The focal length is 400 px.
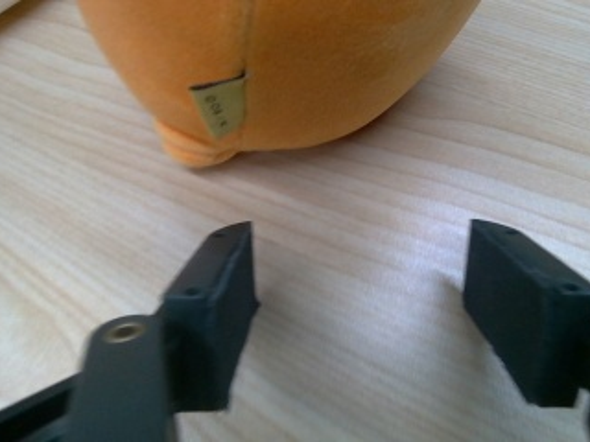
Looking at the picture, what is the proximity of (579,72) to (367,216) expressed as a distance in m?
0.113

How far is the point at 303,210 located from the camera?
129 millimetres

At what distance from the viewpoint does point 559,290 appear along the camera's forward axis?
0.201 ft

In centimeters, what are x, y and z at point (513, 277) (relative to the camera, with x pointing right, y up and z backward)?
(4.1, -1.0, -7.1)

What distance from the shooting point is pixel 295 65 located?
84 mm

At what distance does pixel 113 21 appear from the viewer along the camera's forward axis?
0.087 m

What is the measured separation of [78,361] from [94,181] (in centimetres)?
6.1

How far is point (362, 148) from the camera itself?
0.463 feet

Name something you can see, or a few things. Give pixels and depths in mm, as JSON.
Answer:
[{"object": "plush ball", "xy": [277, 63], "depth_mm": 82}]

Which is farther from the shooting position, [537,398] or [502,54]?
[502,54]

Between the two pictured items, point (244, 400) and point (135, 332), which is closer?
point (135, 332)

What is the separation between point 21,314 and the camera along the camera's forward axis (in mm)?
119

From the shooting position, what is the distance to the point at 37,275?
0.410 feet

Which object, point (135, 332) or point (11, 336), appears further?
point (11, 336)

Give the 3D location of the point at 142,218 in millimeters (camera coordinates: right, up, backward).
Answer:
(-48, 1, -133)

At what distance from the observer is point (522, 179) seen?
0.425ft

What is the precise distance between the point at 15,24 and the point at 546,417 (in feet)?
0.828

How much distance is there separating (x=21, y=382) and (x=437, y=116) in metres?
0.153
